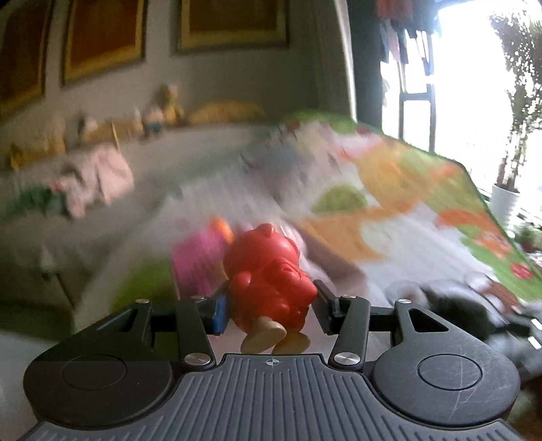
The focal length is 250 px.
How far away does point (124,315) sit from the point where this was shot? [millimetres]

Roughly 80 mm

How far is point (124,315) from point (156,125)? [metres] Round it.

Roughly 1.40 m

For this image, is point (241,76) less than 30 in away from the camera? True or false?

False

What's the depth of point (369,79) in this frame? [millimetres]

Roughly 1111 mm

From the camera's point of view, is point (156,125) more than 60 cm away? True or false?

True

